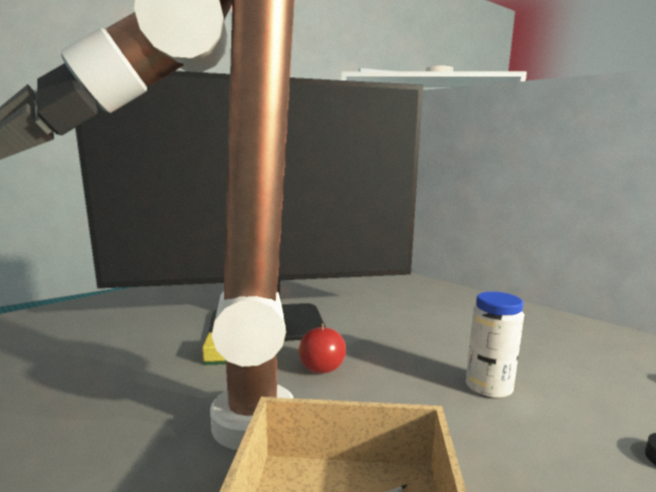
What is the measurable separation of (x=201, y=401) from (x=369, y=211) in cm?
45.5

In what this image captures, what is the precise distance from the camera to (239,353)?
1.536ft

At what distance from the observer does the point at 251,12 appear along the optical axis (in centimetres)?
41.1

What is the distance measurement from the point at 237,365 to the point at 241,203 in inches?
7.39

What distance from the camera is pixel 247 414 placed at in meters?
0.500

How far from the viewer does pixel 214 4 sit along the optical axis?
16.43 inches

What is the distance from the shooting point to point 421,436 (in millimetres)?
456

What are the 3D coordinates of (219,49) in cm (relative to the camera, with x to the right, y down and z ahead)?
(-11.4, -20.8, 46.4)

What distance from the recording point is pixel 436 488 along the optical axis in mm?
428

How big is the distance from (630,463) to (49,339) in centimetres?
91.0

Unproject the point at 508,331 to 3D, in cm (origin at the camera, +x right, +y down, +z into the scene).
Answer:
(24.8, 11.8, 56.9)

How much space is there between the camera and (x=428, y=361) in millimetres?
704

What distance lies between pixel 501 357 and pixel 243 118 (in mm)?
454

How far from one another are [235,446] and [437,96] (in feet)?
3.099

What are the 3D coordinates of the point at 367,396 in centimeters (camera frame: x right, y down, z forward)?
(5.7, 21.7, 60.4)

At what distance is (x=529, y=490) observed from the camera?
431mm

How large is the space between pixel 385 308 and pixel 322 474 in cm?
52.2

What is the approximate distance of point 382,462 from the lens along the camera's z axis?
46.8 centimetres
